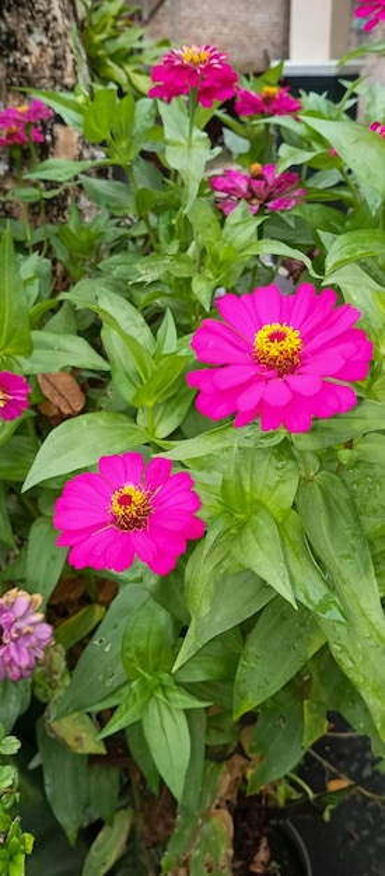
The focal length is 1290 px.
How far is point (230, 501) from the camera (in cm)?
51.4
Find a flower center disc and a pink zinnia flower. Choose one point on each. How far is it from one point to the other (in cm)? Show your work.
Flower center disc: pixel (277, 347), depth ~ 48.4 cm
Pink zinnia flower: pixel (280, 358), depth ~ 48.0 cm
Gap in the image plane ~ 0.4 cm
Depth gap = 48.4 - 48.0 = 0.4 cm
Distance = sqrt(gap in the image plane**2 + depth gap**2) = sqrt(0.4**2 + 0.4**2) = 0.6 cm
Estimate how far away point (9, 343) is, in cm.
63.0
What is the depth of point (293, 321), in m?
0.50
